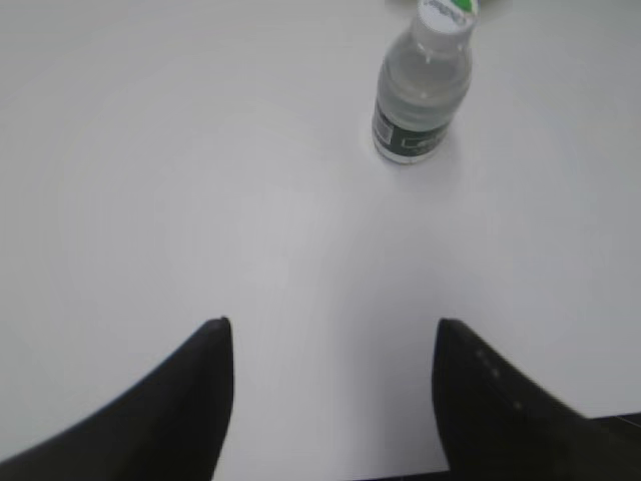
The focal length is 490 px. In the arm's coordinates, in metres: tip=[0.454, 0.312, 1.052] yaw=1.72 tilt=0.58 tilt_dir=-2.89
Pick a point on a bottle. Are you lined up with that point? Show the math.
Bottle: at (424, 79)
Spot straight below the gripper: (348, 338)
Gap right in the image ≈ 0.047 m
Gap up in the image ≈ 0.154 m
Image right, in the arm's axes = (cos(yaw), sin(yaw)) = (cos(1.72), sin(1.72)) = (-0.149, 0.989)
Image up, in the arm's axes = (-sin(yaw), cos(yaw)) = (-0.989, -0.149)
Move = gap right · image right + gap up · image up = 0.047 · (-0.149, 0.989) + 0.154 · (-0.989, -0.149) = (-0.159, 0.024) m
Goal = tip + move = (0.454, 0.312) + (-0.159, 0.024) = (0.295, 0.336) m
Length of the move = √((-0.159)² + 0.024²) = 0.161 m
Lined up (within 0.02 m)? 0.161 ≥ 0.02, so no
